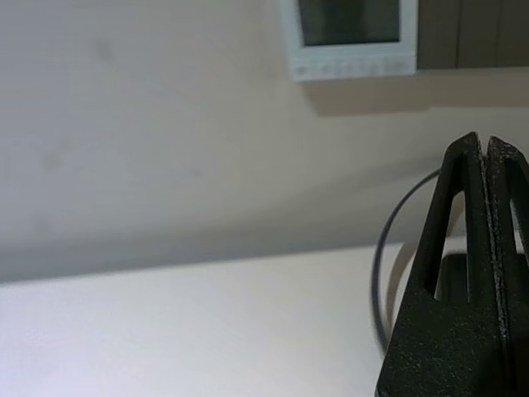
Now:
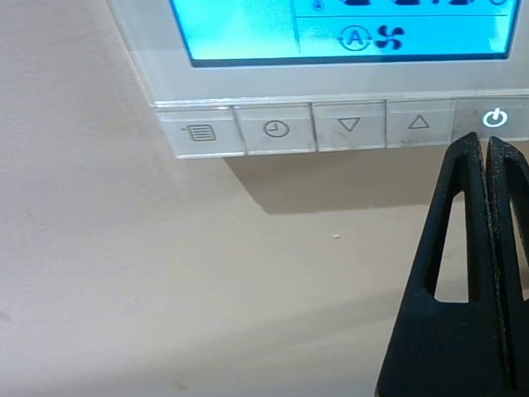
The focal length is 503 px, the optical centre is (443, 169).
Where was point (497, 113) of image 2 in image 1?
[401, 62]
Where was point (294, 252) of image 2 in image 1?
[328, 138]
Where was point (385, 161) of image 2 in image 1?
[365, 89]
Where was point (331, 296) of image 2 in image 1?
[345, 168]
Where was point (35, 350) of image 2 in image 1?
[205, 197]
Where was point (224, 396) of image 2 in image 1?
[287, 245]
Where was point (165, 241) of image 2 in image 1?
[275, 129]
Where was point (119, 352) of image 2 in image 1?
[242, 202]
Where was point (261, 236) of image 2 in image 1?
[314, 128]
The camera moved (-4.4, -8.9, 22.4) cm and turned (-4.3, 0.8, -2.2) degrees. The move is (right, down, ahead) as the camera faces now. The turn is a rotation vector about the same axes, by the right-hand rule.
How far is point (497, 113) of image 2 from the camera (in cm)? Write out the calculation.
Match in image 1: (401, 62)
Lens distortion: small
Without the rotation = (401, 62) rotated by (4.3, -0.8, 2.2) degrees = (398, 20)
Disparity in x = 398 - 497 = -99 px
Pixels from centre = 398 - 443 = -45 px
Depth = (focal length × move right - pixels from centre × move ahead) / disparity = (503 × (-4.4) - (-45) × 22.4) / (-99) = (-2213.2 - (-1008)) / (-99) = -1205.2 / (-99) = 12.2 cm
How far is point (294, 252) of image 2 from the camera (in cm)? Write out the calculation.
Match in image 1: (328, 138)
Lens distortion: small
Without the rotation = (328, 138) rotated by (4.3, -0.8, 2.2) degrees = (322, 95)
Disparity in y = 95 - 252 = -157 px
Pixels from centre = 95 - 169 = -74 px
Depth = (focal length × move down - pixels from centre × move ahead) / disparity = (503 × (-8.9) - (-74) × 22.4) / (-157) = (-4476.7 - (-1657.6)) / (-157) = -2819.1 / (-157) = 18.0 cm
